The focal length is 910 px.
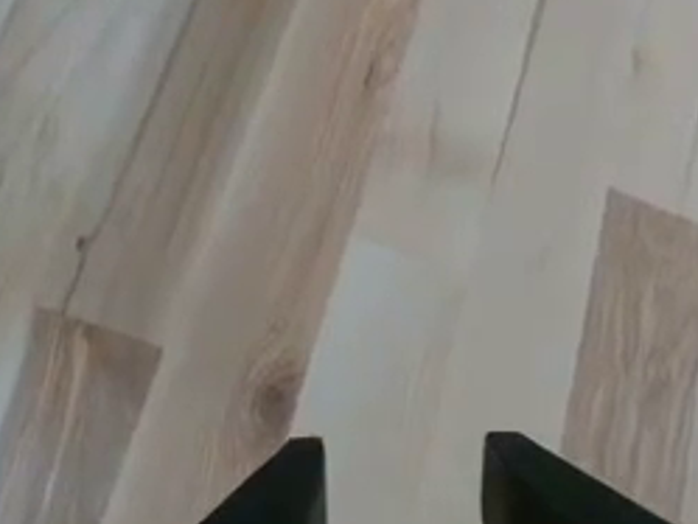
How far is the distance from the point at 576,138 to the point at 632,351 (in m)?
0.084

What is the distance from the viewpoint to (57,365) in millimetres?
267

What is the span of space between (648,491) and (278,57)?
197 millimetres

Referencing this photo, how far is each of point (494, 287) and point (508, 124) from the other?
0.066 meters

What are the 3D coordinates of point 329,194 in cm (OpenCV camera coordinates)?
(-0.7, -2.3, 31.2)

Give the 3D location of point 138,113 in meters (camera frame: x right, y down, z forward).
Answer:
(-0.070, -0.049, 0.304)

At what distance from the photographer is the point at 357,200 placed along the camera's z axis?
0.315 metres

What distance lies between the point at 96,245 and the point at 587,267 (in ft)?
0.562

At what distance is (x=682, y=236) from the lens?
0.346 meters

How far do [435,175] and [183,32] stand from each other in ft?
0.334

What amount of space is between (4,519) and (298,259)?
0.396 ft

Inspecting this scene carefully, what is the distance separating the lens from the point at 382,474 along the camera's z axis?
11.06 inches

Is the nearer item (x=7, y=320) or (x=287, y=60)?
(x=7, y=320)

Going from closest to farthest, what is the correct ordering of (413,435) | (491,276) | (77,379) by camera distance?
(77,379), (413,435), (491,276)

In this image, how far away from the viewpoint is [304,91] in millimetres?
325

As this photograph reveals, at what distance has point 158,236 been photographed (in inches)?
11.42

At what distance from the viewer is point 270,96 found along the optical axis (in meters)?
0.320

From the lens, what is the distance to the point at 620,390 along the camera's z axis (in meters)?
0.315

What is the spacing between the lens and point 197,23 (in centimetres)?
32.4

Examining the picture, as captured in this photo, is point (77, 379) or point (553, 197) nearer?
point (77, 379)

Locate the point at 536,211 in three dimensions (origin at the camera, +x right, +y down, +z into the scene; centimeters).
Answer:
(6.8, -1.8, 33.3)

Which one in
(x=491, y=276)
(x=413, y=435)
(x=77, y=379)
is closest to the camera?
(x=77, y=379)

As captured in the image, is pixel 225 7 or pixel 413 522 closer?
pixel 413 522
